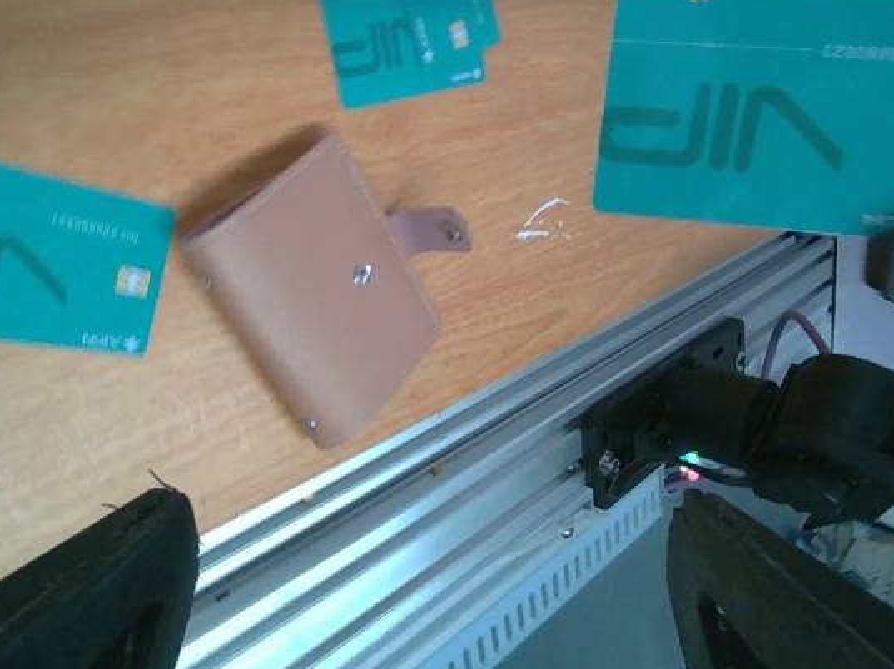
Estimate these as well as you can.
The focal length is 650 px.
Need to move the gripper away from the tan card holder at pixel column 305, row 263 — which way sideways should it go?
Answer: right
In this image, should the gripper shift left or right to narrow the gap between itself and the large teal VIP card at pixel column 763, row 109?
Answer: right
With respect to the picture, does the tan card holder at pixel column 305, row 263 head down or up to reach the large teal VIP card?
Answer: up
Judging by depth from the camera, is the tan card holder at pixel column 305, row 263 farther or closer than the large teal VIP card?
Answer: farther
